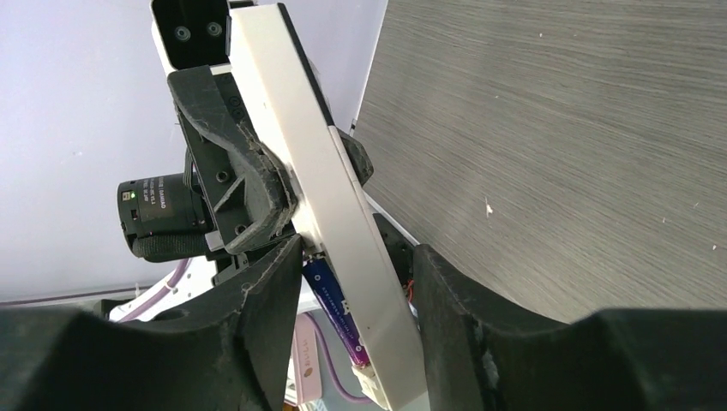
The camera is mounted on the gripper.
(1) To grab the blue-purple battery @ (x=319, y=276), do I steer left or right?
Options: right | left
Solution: left
